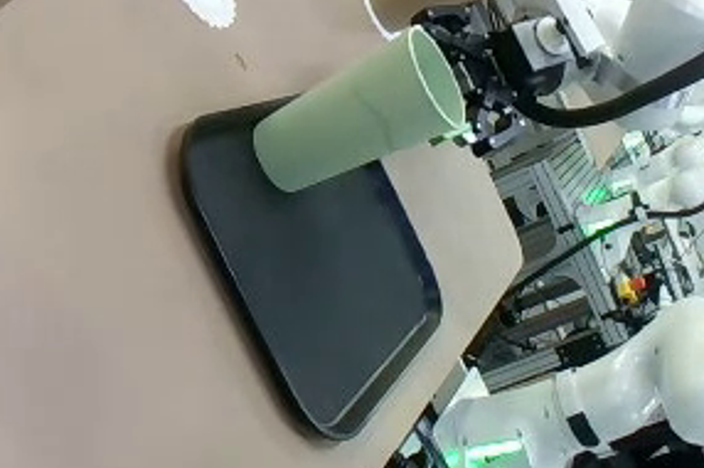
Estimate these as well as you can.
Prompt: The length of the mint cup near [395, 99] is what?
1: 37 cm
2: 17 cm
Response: 2

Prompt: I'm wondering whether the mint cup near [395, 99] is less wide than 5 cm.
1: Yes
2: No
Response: 2

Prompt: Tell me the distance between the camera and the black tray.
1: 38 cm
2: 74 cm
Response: 2

